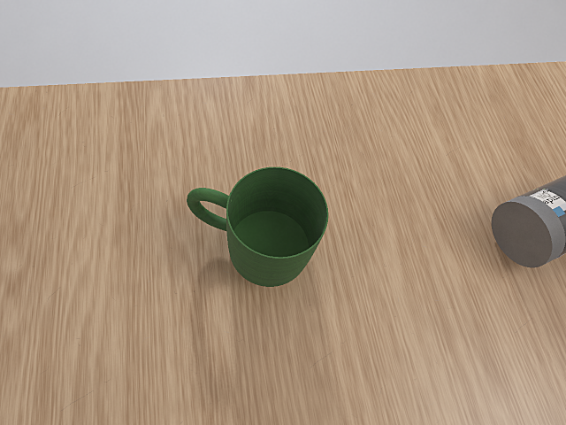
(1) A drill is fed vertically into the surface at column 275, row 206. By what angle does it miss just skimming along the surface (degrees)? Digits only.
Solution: 4
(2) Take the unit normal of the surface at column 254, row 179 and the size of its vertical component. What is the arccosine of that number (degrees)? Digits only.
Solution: 90
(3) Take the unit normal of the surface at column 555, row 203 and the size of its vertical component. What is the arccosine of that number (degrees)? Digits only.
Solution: 14
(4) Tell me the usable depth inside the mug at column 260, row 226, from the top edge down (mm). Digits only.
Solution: 67
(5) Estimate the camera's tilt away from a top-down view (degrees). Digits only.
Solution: 28
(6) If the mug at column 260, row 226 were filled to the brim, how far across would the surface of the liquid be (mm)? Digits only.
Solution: 71
